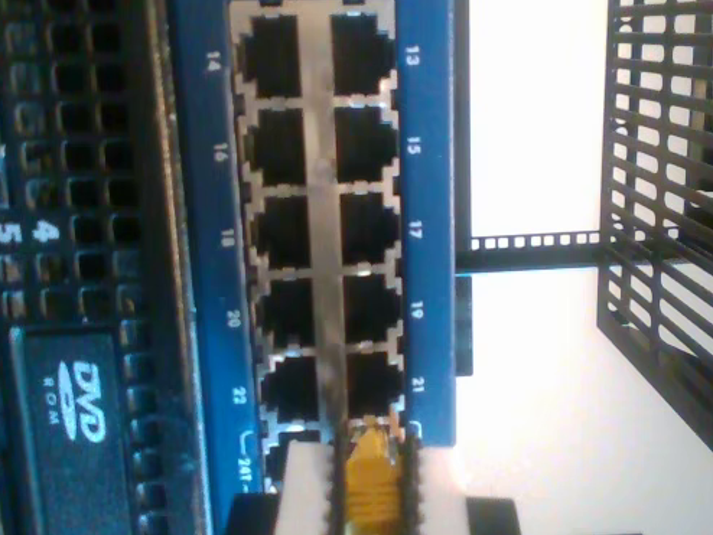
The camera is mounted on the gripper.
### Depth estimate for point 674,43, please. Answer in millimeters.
432mm.

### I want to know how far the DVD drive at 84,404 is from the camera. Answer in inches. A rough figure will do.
5in.

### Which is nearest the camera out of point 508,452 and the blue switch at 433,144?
The blue switch at 433,144.

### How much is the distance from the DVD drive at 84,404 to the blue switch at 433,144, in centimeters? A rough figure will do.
7cm.

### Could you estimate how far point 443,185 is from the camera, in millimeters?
142mm.

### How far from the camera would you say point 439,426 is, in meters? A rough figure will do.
0.15m.

